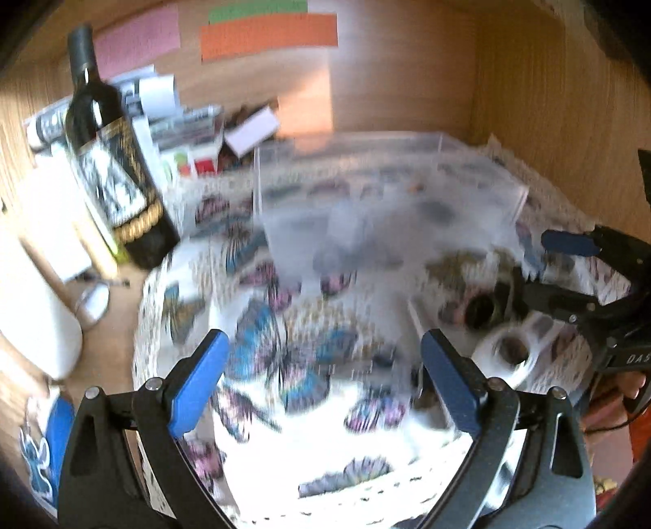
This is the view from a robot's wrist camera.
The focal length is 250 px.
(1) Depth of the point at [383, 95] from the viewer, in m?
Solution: I'd say 0.357 m.
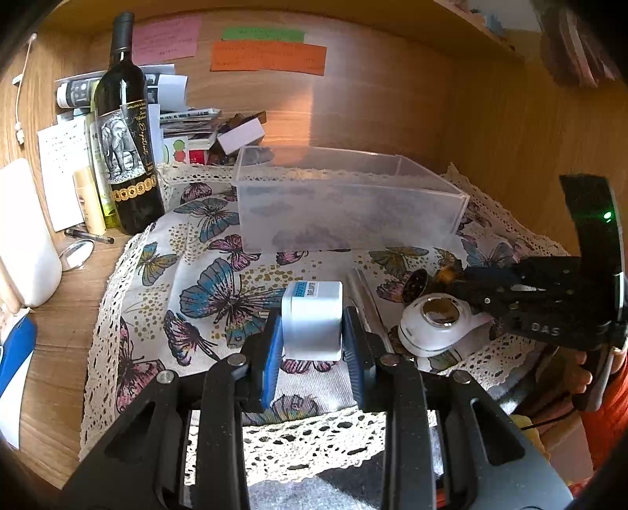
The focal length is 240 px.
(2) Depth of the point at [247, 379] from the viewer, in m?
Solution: I'd say 0.068 m.
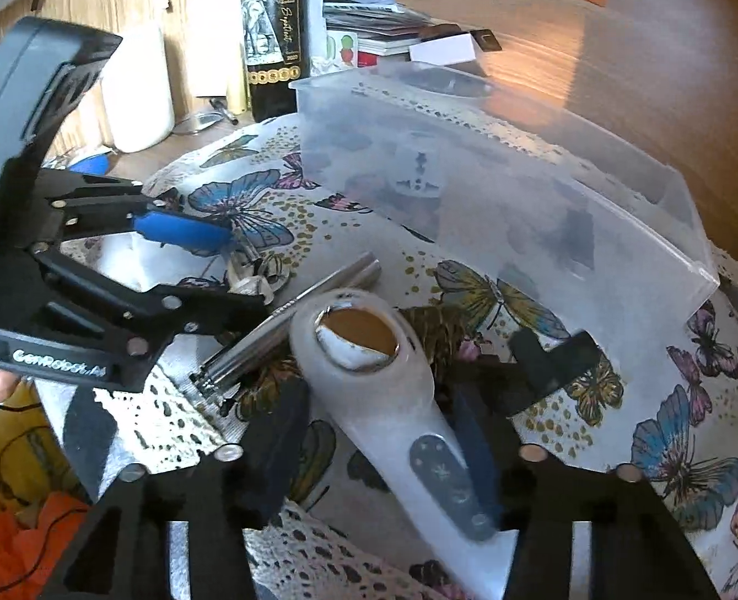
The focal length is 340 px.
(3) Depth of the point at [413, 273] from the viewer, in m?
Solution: I'd say 0.177 m.
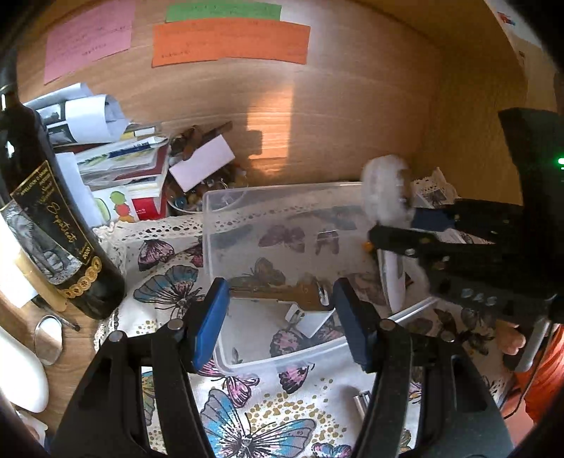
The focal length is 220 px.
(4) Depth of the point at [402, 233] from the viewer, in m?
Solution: I'd say 0.129 m.
